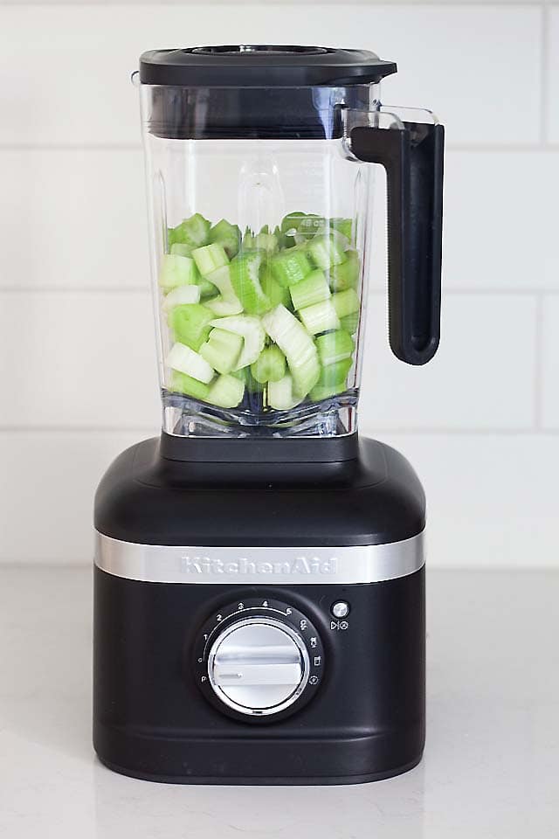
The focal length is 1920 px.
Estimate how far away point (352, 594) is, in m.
1.093
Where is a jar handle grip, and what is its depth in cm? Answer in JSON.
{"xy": [410, 231], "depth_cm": 108.2}
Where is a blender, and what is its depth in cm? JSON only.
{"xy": [272, 433], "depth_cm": 113.8}
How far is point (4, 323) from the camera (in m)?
1.472
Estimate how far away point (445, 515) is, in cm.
149.8
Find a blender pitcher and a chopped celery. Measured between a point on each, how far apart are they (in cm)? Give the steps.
Blender pitcher: at (281, 232), depth ≈ 114.0 cm
Chopped celery: at (293, 347), depth ≈ 112.9 cm
Offset across the image ≈ 6.9 cm
Depth offset = 114.0 - 112.9 = 1.1 cm
Distance = sqrt(offset across the image^2 + depth offset^2) = sqrt(6.9^2 + 1.1^2) = 7.0 cm
